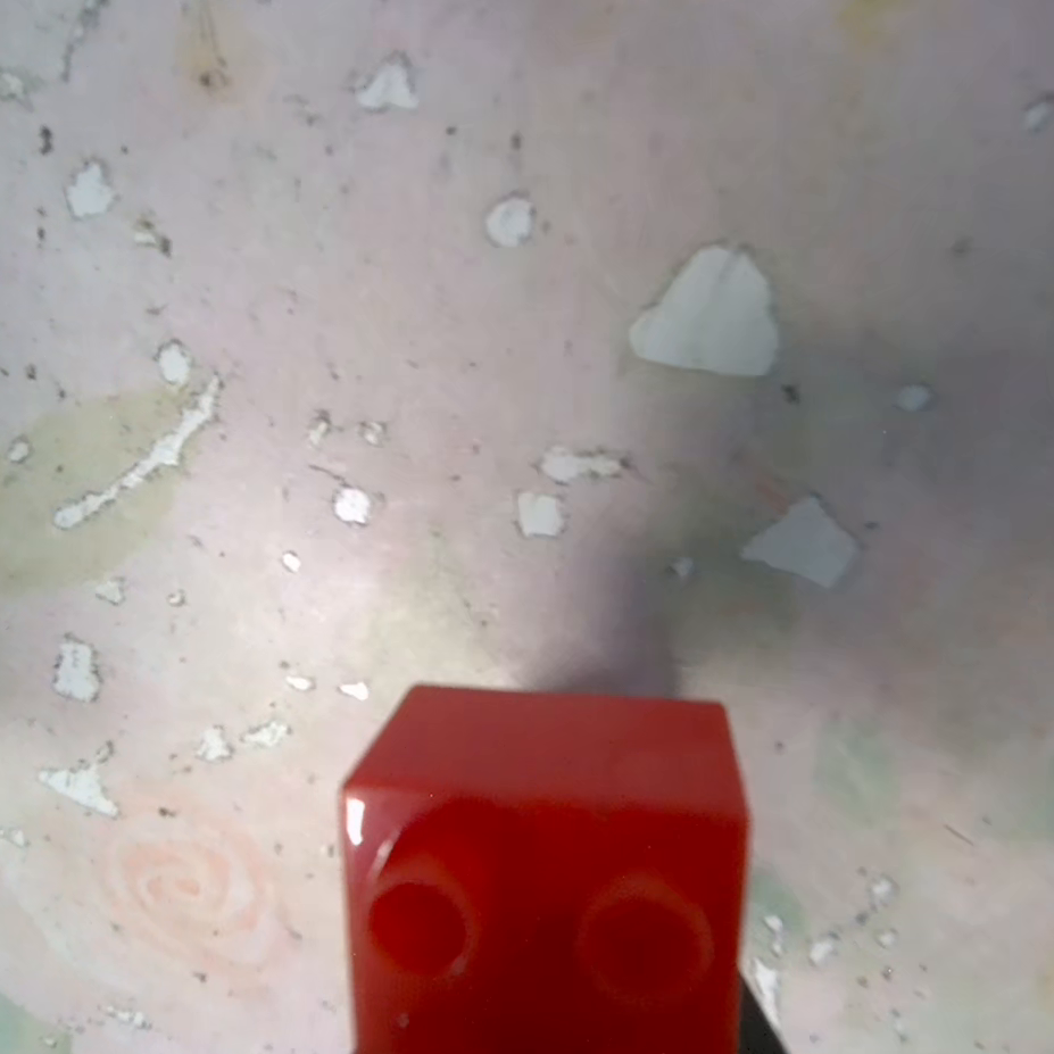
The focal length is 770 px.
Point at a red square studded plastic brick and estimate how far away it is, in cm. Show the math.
Location: (548, 821)
Edge pixels: (350, 931), (737, 953)
Size in pixels = √((737 − 350)² + (953 − 931)²) = 388 px
True size ≈ 3.1 cm
Depth = focal length × true size / size in pixels = 770 × 3.1 / 388 = 6.2 cm
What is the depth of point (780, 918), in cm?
14.2
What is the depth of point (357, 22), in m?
0.106
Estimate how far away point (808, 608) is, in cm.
12.4
